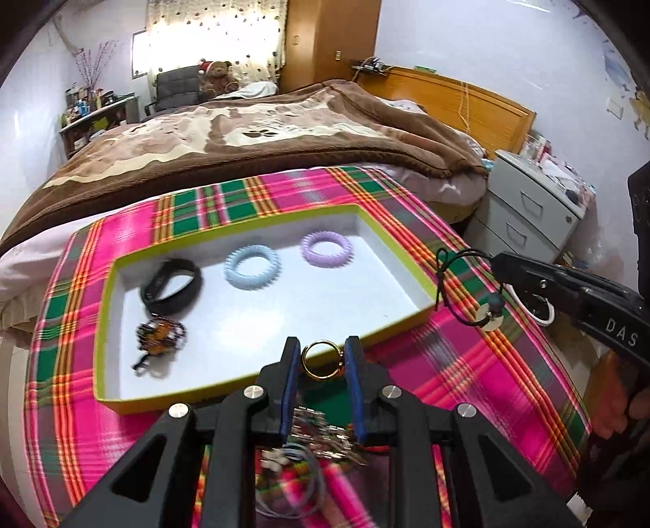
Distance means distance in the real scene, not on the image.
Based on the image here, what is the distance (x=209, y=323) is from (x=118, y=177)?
0.616m

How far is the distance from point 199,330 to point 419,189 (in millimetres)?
679

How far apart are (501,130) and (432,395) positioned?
131.4 centimetres

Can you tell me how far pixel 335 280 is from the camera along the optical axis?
0.778 ft

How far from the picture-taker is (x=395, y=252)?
23.8 centimetres

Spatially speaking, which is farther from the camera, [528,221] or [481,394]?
[528,221]

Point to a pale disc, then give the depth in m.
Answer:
(487, 312), 0.139 m

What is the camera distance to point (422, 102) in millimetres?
1184

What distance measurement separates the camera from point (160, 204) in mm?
306

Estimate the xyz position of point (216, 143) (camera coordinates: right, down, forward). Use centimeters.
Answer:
(-34.2, -44.8, 68.0)

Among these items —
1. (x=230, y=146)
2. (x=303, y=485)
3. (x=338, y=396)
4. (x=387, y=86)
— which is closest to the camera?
(x=303, y=485)

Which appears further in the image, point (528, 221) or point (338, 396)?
point (528, 221)

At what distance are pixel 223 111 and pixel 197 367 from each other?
1.482 m

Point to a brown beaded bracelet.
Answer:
(159, 332)

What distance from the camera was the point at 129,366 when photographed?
15.1cm

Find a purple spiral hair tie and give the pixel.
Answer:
(327, 249)

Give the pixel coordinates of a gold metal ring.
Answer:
(319,359)

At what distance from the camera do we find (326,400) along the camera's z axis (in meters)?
0.162

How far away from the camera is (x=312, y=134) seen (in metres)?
0.783

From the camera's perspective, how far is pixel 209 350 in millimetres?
175

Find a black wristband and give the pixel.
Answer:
[173, 286]

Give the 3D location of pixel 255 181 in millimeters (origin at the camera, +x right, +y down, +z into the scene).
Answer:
(-103, -155, 362)

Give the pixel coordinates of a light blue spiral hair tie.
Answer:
(252, 274)
